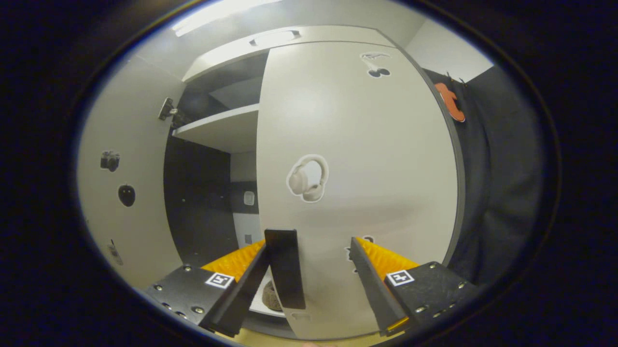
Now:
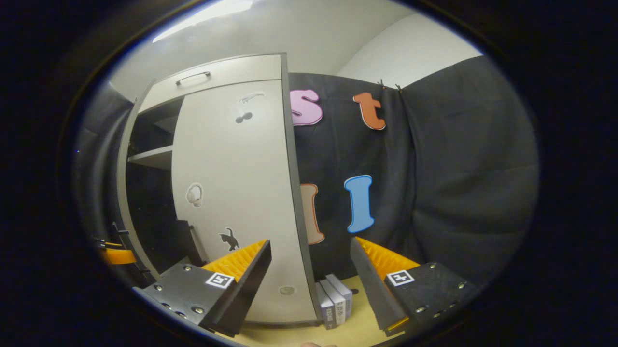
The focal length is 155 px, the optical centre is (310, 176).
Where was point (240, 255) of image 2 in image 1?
on the gripper
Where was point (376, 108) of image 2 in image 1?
[454, 99]
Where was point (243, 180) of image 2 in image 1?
[402, 156]
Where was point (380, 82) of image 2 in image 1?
[447, 74]
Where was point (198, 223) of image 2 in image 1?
[307, 232]
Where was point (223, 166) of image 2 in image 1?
[368, 131]
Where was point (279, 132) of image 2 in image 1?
[428, 95]
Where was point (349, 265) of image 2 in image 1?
hidden
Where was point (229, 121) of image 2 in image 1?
[357, 74]
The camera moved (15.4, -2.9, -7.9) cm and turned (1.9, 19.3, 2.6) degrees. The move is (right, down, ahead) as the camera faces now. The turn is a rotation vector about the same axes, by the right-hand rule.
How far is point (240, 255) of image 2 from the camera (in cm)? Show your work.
Same point in image 1: it moves with the camera, so can't triangulate
Estimated depth ≈ 10.4 cm
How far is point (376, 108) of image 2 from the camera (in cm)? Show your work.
Same point in image 1: (454, 99)
Lens distortion: too large to triangulate
Estimated depth ≈ 73.8 cm
